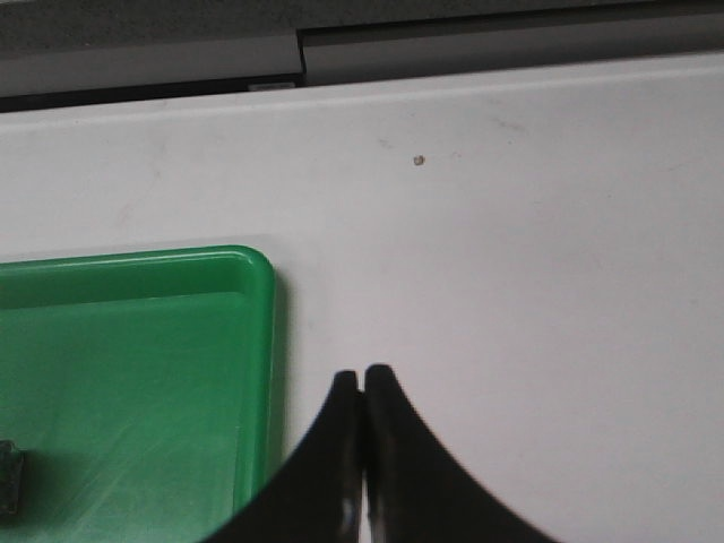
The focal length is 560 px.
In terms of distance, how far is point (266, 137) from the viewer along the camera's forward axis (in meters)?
0.444

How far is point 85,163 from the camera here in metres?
0.439

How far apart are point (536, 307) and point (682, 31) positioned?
0.938 ft

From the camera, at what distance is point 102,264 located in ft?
1.146

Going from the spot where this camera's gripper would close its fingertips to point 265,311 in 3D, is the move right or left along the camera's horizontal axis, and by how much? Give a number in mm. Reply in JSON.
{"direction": "left", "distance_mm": 57}

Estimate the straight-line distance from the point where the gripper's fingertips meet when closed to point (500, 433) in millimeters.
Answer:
211

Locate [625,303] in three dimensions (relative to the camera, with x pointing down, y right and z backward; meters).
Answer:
(0.028, 0.164, -0.344)

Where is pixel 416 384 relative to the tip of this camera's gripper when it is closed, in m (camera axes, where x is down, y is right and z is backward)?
(0.041, 0.031, -0.205)

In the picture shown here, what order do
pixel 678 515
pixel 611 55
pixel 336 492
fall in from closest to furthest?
pixel 336 492 < pixel 678 515 < pixel 611 55

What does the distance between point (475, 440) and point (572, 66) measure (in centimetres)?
32.8

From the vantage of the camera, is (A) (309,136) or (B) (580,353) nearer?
(B) (580,353)

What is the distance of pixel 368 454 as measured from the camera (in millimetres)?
89

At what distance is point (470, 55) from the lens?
18.40 inches

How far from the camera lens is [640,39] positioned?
460 millimetres

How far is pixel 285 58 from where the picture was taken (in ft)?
1.492

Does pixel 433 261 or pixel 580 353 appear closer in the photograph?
pixel 580 353

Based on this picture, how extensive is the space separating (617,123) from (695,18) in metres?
0.114

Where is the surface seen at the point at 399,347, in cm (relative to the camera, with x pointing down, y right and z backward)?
(5.4, 2.5, -33.5)

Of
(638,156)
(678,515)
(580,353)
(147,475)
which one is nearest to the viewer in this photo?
(678,515)

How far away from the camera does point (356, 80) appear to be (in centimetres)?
48.1

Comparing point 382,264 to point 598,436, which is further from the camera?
point 382,264

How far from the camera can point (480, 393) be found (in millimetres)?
317

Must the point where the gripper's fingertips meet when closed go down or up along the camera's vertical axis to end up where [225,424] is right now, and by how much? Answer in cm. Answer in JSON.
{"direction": "down", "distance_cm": 6.1}

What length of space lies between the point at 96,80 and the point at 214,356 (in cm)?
27.4

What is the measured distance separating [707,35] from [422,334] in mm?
358

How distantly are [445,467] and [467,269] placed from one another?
0.296 meters

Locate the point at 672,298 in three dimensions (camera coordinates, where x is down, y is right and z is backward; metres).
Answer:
(0.024, 0.192, -0.344)
